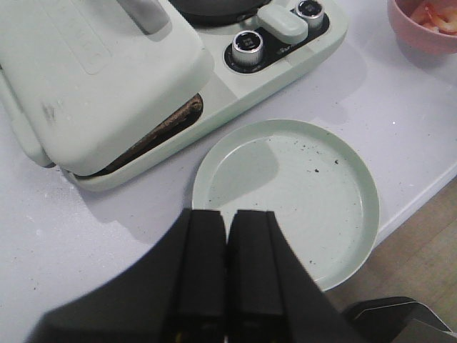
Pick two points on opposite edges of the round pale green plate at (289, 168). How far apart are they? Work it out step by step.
True span ≈ 18.3 cm
Edge pixels: (218, 142), (374, 241)
Apparent span = √((374 - 218)² + (241 - 142)²) = 185 px
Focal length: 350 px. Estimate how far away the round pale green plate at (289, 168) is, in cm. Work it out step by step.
Depth = focal length × true span / apparent span = 350 × 18.3 / 185 = 34.6 cm
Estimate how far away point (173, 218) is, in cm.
36.8
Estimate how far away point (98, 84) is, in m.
0.300
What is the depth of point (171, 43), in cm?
29.5
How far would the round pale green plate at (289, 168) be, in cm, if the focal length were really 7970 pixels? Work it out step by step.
Depth = focal length × true span / apparent span = 7970 × 18.3 / 185 = 788.4 cm
